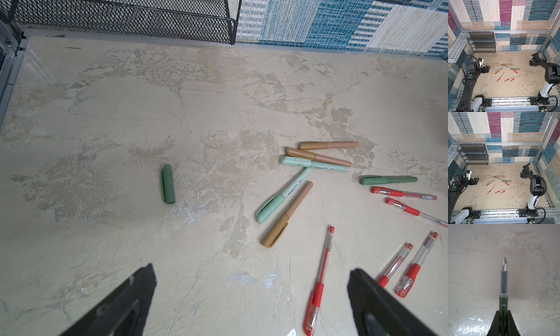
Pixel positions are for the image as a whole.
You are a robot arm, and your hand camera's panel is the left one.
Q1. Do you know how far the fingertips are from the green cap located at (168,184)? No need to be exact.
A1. 24 centimeters

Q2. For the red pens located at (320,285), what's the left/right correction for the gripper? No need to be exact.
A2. 10 centimeters right

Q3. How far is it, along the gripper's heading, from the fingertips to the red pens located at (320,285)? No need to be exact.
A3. 13 centimeters

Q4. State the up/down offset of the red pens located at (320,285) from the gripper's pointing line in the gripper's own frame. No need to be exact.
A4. 19 centimeters down

